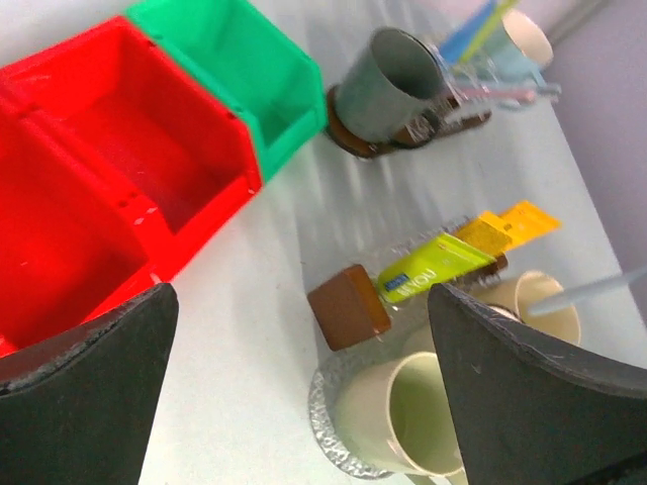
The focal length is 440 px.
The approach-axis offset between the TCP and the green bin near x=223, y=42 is 38.2cm.
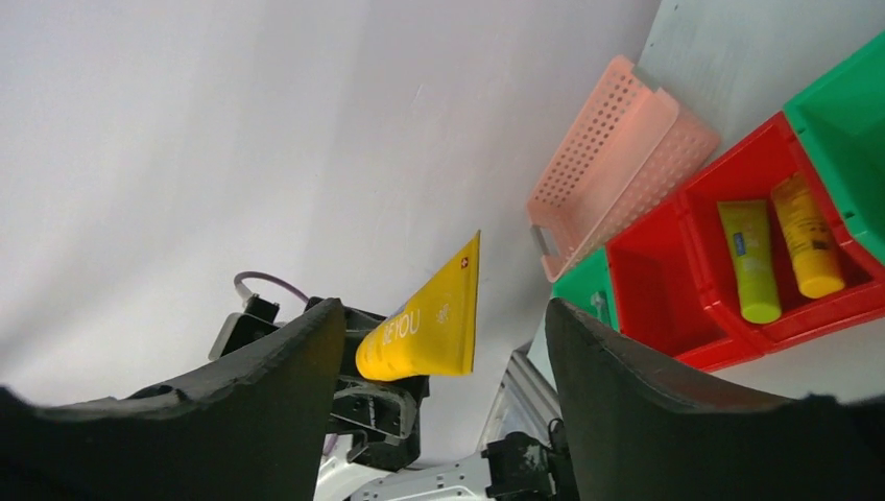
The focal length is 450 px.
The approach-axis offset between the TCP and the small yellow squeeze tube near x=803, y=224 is 18.1cm.
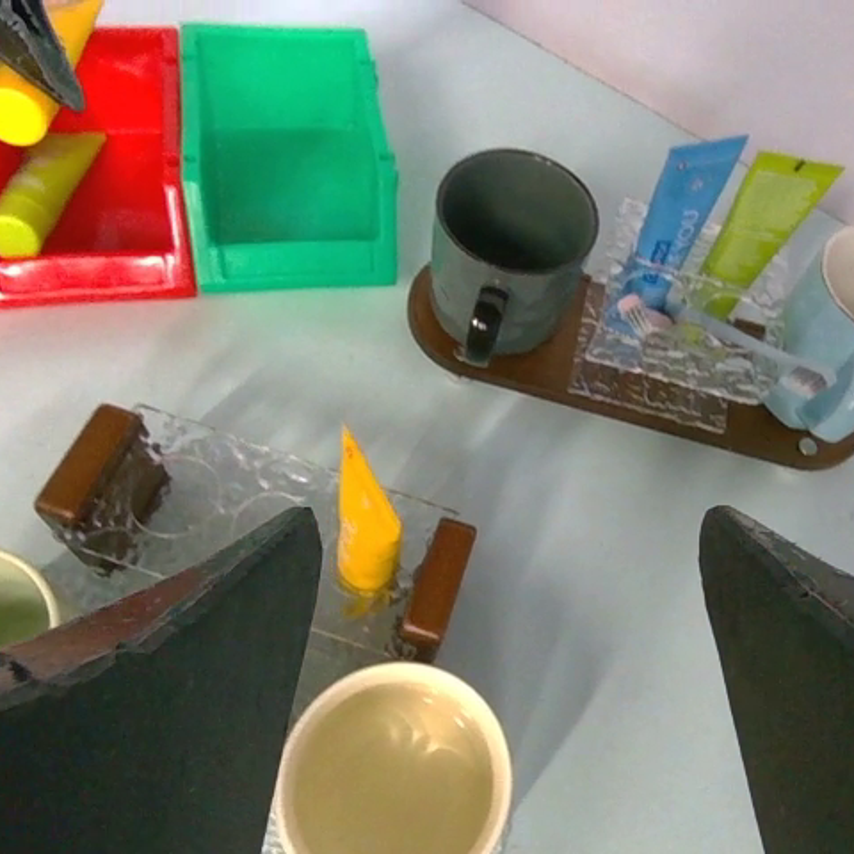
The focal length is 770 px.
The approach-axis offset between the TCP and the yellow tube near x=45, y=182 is 31.8cm.
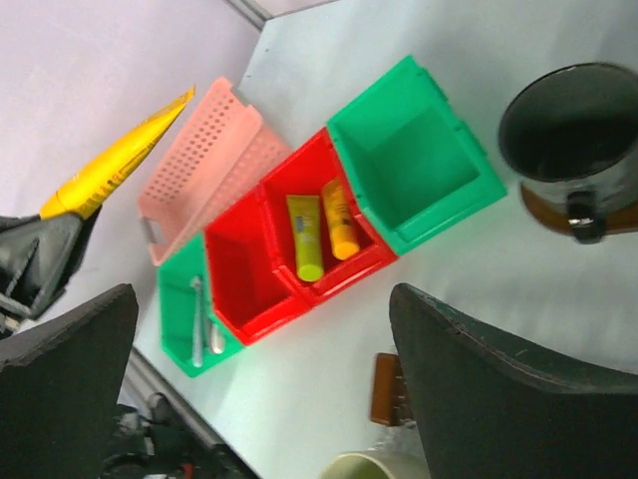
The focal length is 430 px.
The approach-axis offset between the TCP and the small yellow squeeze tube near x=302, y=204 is 32.0cm.
